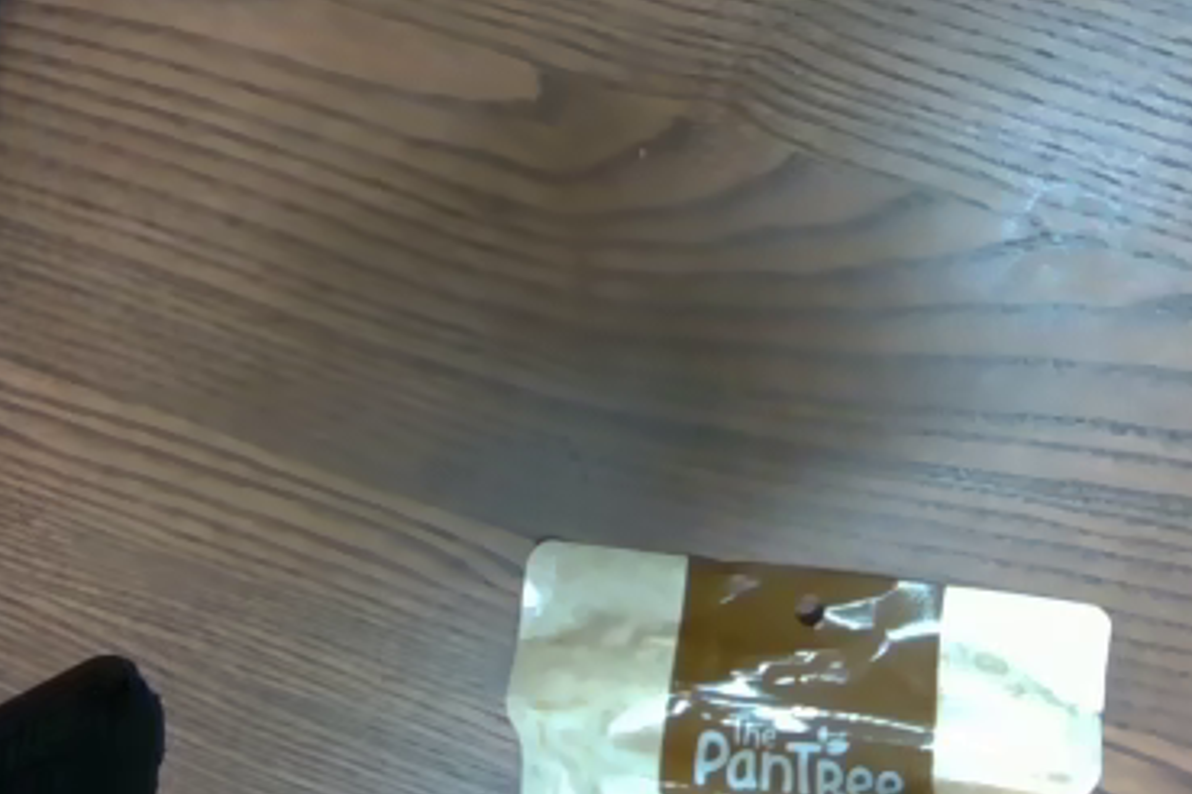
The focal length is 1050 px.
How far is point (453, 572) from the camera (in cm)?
29.5
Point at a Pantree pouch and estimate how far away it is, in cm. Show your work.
Position in the image: (809, 734)
Edge pixels: (517, 730), (1089, 789)
Span in the image = sqrt((1089 - 517)**2 + (789 - 730)**2) = 575 px
True span ~ 15.3 cm
Depth = focal length * true span / span in the image = 1050 * 15.3 / 575 = 27.9 cm
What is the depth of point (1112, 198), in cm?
25.9
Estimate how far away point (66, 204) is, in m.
0.287
